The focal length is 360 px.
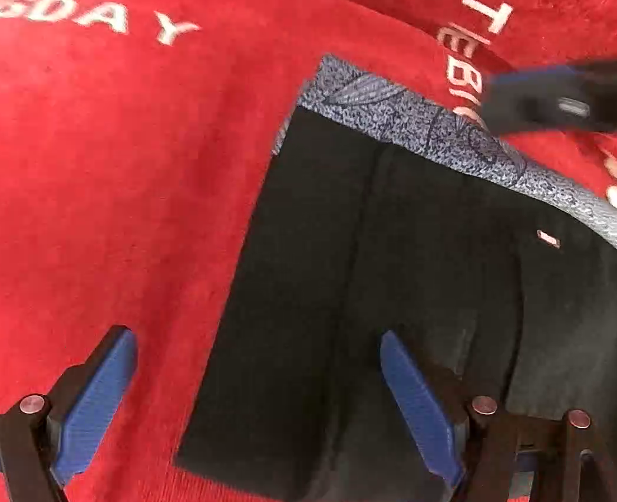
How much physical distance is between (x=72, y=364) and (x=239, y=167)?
0.106 meters

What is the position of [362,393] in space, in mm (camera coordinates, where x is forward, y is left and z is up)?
(122, -20, -50)

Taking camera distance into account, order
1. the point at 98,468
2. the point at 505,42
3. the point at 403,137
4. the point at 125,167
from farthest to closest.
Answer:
the point at 505,42
the point at 403,137
the point at 125,167
the point at 98,468

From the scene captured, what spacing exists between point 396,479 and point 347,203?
11.2cm

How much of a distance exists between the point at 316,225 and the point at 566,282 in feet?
0.433

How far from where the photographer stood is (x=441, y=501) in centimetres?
11.6

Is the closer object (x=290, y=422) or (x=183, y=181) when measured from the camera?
(x=290, y=422)

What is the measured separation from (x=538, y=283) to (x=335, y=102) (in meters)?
0.129

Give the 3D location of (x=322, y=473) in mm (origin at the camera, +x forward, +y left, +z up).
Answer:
(111, -7, -78)

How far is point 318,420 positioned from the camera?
119mm

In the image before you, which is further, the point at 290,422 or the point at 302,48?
the point at 302,48

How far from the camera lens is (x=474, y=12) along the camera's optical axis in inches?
8.09

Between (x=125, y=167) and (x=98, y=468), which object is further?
(x=125, y=167)

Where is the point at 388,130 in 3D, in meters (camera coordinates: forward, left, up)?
(0.163, -0.039, 0.056)

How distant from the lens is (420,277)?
13.9cm

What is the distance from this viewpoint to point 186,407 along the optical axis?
0.393 ft

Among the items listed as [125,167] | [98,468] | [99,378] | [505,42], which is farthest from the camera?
[505,42]

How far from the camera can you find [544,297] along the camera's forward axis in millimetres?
144

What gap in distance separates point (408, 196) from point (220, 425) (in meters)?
0.118

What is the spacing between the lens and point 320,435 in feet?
0.383

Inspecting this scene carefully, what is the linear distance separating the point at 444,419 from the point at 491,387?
69mm

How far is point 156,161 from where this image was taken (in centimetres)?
14.0

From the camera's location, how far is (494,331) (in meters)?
0.135
